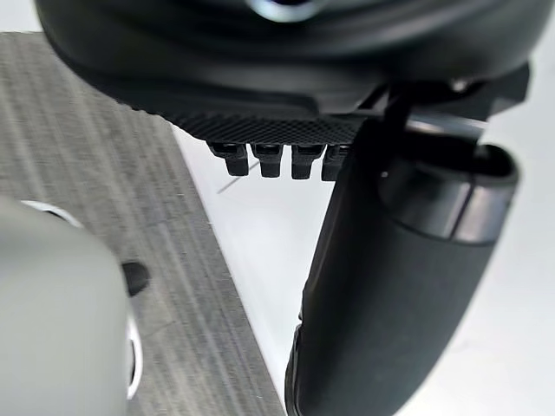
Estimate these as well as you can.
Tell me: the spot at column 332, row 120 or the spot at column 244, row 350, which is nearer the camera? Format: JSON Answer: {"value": "spot at column 332, row 120"}
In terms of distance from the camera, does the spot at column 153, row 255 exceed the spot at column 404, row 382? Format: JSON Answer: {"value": true}
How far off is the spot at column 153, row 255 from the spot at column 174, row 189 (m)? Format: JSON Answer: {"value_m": 0.156}
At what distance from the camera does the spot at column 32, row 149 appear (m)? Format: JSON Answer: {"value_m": 0.483}
